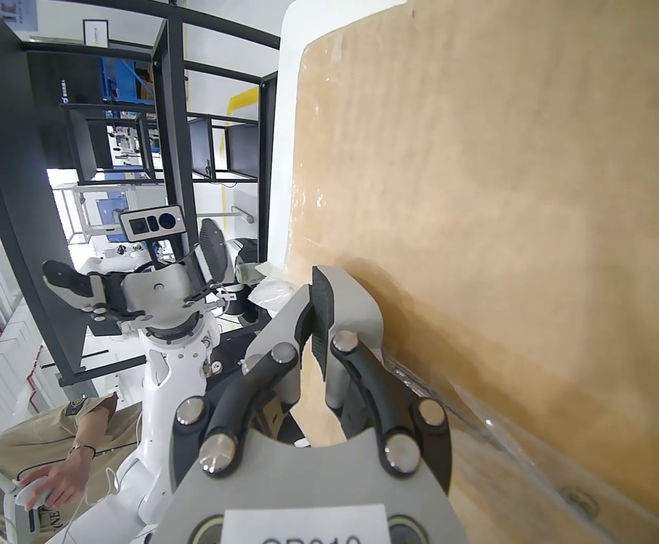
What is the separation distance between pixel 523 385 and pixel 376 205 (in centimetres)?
8.2

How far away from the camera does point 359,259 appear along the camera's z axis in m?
0.122

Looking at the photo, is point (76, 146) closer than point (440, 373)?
No

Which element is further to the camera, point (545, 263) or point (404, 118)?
point (404, 118)

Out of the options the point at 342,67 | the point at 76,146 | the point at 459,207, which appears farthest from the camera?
the point at 76,146

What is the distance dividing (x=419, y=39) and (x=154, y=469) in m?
0.569

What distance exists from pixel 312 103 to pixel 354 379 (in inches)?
5.18

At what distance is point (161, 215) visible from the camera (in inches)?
10.98

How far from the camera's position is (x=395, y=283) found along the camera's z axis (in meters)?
0.107

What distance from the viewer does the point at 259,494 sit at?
0.157 ft

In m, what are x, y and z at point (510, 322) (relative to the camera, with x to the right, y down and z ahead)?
(0.058, 0.018, 0.074)

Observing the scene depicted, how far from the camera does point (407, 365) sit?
0.111 m

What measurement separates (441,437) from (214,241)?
212 mm

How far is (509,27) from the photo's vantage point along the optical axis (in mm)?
59

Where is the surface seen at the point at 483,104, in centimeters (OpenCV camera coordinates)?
(4.7, -4.7, 6.9)

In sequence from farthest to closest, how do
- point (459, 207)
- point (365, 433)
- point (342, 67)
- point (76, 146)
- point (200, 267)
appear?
point (76, 146) → point (200, 267) → point (342, 67) → point (459, 207) → point (365, 433)

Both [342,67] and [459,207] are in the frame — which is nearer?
[459,207]

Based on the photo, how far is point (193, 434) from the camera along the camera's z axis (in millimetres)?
62

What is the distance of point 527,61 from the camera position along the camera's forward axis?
2.31 inches

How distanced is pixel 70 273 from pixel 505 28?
263mm

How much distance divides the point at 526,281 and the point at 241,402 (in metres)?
0.087

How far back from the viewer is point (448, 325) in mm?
91

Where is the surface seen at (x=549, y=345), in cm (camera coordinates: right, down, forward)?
(6.5, 2.3, 6.7)
